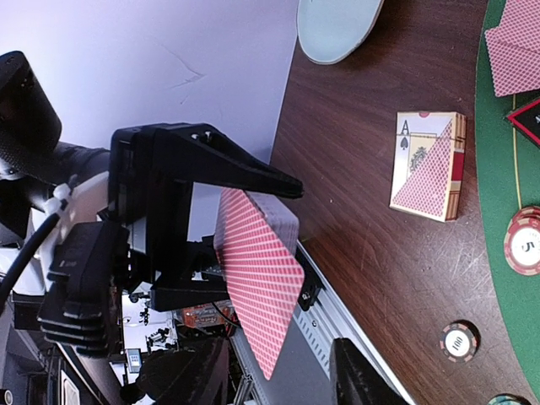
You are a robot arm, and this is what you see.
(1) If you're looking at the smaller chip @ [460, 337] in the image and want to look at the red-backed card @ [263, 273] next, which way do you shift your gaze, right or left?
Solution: left
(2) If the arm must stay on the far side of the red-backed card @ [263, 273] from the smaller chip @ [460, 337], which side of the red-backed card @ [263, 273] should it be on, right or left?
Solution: left
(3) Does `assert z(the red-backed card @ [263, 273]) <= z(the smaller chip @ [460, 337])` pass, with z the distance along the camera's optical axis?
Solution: yes
